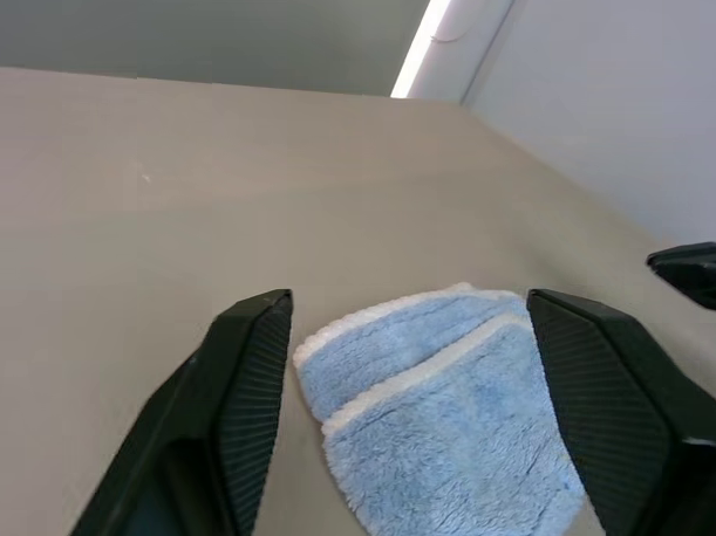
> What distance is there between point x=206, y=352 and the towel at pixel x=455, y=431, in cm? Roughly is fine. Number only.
18
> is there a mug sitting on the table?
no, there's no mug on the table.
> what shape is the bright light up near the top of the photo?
a long, thin slanted strip
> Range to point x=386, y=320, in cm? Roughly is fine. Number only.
26
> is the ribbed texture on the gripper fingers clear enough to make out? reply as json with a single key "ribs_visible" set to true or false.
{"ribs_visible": true}
